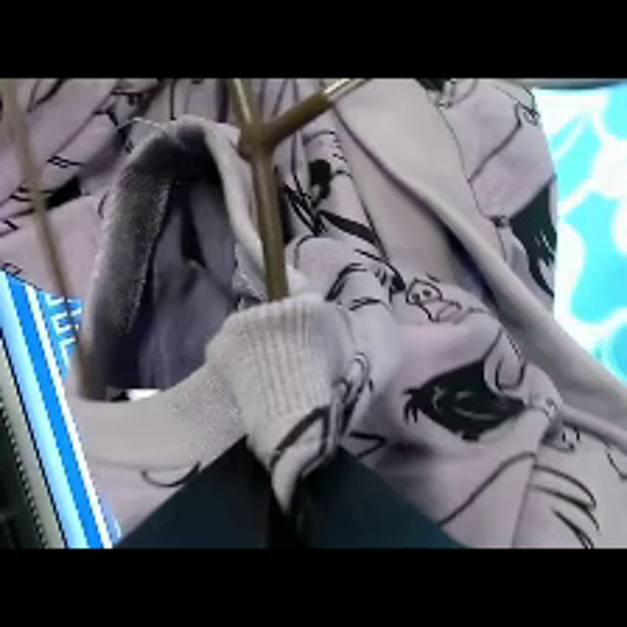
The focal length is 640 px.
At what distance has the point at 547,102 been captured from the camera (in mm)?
389

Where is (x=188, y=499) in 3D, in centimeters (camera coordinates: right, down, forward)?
(-1.8, 3.3, 13.8)

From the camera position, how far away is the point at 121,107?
357 mm

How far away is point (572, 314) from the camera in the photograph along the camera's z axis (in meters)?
0.399

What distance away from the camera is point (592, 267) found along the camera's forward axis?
15.60 inches

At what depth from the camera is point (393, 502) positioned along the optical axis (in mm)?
137

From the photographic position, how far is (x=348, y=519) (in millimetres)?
130

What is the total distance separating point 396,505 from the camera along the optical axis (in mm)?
136

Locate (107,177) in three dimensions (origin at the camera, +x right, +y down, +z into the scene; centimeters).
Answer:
(-9.5, -9.8, 36.9)

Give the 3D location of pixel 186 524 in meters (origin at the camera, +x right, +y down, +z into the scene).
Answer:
(-0.017, 0.035, 0.128)

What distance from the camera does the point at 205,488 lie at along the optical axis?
143mm

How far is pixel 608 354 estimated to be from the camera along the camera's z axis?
398mm
